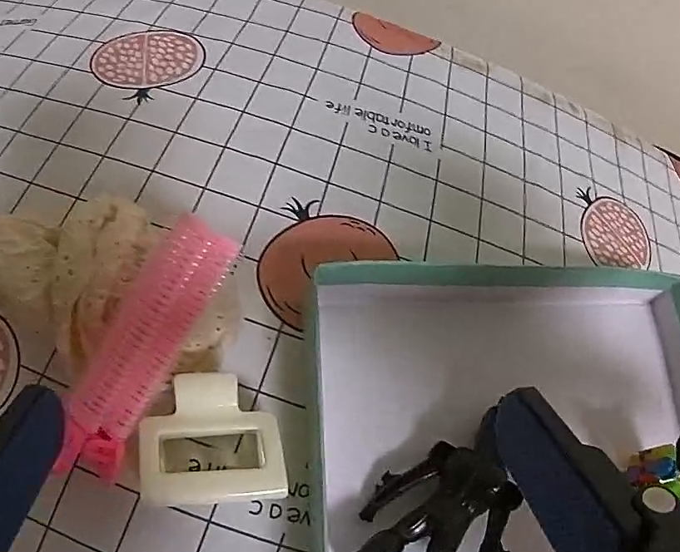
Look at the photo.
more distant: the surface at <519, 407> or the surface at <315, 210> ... the surface at <315, 210>
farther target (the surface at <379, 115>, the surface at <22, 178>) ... the surface at <379, 115>
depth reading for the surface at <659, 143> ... 16.5 inches
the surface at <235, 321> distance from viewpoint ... 7.9 inches
